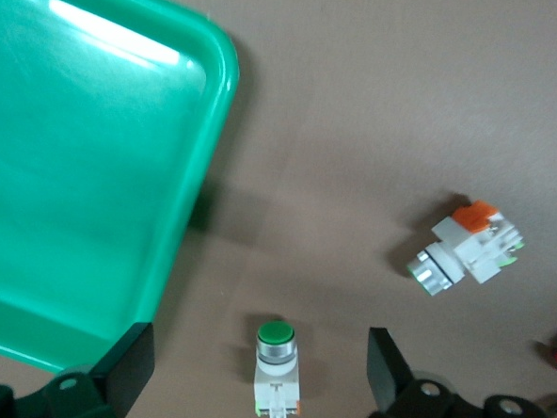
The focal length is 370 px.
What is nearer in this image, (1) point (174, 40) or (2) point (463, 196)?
(1) point (174, 40)

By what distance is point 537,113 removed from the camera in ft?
0.715

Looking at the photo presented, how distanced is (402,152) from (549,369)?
0.207m

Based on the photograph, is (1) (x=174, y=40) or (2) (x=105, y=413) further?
(1) (x=174, y=40)

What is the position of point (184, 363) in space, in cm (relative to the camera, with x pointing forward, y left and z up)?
(28.1, 7.2, -12.0)

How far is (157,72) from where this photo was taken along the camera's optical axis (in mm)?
218

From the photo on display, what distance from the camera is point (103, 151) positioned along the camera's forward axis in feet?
0.766

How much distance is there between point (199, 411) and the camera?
295 mm

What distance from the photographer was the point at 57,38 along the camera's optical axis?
0.216m

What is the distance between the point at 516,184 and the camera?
231 mm

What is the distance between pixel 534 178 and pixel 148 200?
25.1cm

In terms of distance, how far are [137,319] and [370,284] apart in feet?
0.521

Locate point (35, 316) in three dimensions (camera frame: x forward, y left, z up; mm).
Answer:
(269, 179, -80)

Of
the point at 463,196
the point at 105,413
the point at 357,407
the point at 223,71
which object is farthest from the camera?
the point at 357,407

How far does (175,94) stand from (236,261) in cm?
11.5

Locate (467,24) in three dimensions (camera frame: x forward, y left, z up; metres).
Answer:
(0.206, -0.108, 0.105)

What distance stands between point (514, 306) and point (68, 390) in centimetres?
27.6

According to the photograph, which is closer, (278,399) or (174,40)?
(174,40)

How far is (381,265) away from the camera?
0.251 meters

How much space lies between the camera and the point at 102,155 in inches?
9.22

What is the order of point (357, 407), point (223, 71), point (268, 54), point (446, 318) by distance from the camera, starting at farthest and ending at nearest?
point (357, 407), point (446, 318), point (268, 54), point (223, 71)

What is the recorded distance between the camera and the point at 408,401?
99 millimetres

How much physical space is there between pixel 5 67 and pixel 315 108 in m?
0.189
